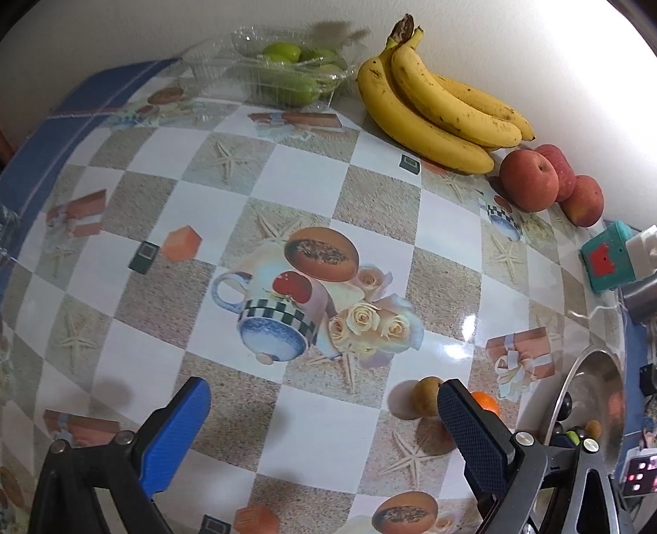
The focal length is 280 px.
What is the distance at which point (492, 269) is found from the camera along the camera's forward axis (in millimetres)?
213

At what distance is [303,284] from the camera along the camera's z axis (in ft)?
0.603

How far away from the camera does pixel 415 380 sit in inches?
6.66

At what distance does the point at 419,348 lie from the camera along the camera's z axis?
178 millimetres

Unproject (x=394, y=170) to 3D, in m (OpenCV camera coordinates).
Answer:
(0.060, -0.088, 0.235)

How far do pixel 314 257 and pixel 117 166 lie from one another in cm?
21.5

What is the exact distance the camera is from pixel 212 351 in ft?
0.514

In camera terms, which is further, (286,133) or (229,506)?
(286,133)

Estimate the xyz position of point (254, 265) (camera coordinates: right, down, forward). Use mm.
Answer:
(-50, -1, 183)

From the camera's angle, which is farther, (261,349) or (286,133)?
(286,133)

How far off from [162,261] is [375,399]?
0.578ft

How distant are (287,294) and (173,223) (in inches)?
4.19

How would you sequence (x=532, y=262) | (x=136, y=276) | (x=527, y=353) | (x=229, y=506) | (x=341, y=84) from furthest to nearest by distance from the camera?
(x=341, y=84)
(x=532, y=262)
(x=527, y=353)
(x=136, y=276)
(x=229, y=506)

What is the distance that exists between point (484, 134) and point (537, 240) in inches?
5.14

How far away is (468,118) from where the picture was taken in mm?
212

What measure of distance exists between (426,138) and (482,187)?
0.274ft

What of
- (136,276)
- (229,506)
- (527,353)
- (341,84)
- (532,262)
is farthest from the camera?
(341,84)

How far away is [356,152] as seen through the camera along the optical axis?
238mm

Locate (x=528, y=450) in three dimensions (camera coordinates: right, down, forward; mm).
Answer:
(60, 51, 51)

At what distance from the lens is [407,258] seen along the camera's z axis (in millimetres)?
202

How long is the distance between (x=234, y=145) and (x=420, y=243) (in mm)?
180

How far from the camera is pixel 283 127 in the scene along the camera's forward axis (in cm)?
24.0
